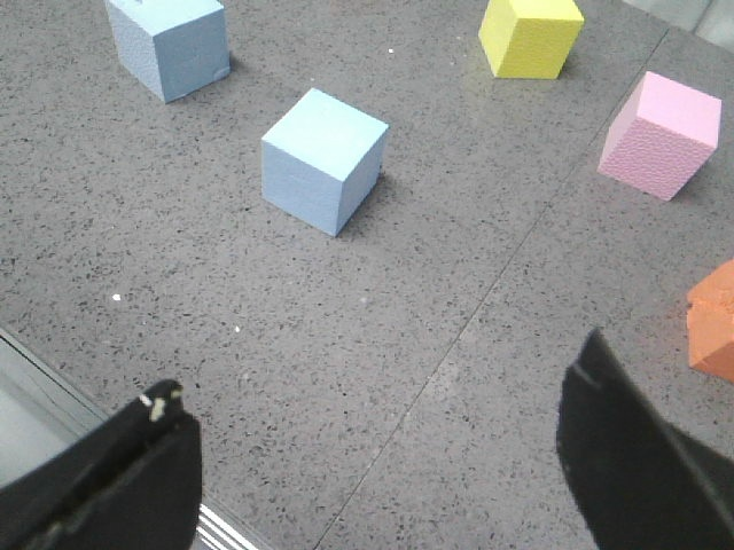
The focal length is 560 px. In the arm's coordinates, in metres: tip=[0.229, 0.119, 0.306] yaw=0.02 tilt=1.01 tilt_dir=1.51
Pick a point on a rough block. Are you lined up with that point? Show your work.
Rough block: pixel (168, 45)
Going straight down, the gripper lands: below the picture
Offset right in the picture ≈ -0.126 m
Offset up in the picture ≈ 0.319 m
Picture right, in the arm's axes = (cos(yaw), sin(yaw)) = (cos(0.02), sin(0.02)) = (1.000, 0.020)
Picture up, in the arm's axes = (-sin(yaw), cos(yaw)) = (-0.020, 1.000)
Move = offset right · picture right + offset up · picture up = -0.126 · (1.000, 0.020) + 0.319 · (-0.020, 1.000) = (-0.132, 0.316) m
Goal = tip + move = (0.229, 0.119) + (-0.132, 0.316) = (0.097, 0.435) m
Length of the move = √((-0.132)² + 0.316²) = 0.342 m
Lined up (within 0.02 m)? 0.342 ≥ 0.02, so no
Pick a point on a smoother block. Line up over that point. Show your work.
Smoother block: pixel (323, 160)
Going straight down, the gripper lands: below the picture
Offset right in the picture ≈ -0.013 m
Offset up in the picture ≈ 0.211 m
Picture right, in the arm's axes = (cos(yaw), sin(yaw)) = (cos(0.02), sin(0.02)) = (1.000, 0.020)
Picture up, in the arm's axes = (-sin(yaw), cos(yaw)) = (-0.020, 1.000)
Move = offset right · picture right + offset up · picture up = -0.013 · (1.000, 0.020) + 0.211 · (-0.020, 1.000) = (-0.017, 0.211) m
Goal = tip + move = (0.229, 0.119) + (-0.017, 0.211) = (0.212, 0.330) m
Length of the move = √((-0.017)² + 0.211²) = 0.212 m
Lined up before the move (within 0.02 m)? 0.212 ≥ 0.02, so no
